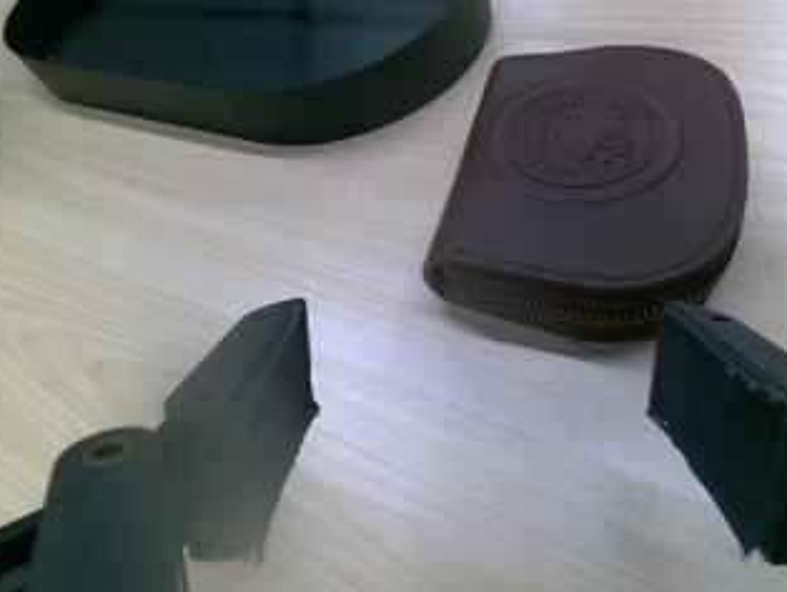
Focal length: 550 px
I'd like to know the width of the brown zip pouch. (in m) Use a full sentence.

A grasp on the brown zip pouch requires a jaw opening of about 0.086 meters.

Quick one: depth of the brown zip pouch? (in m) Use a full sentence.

From the viewpoint of this photo, the brown zip pouch is 0.149 meters away.

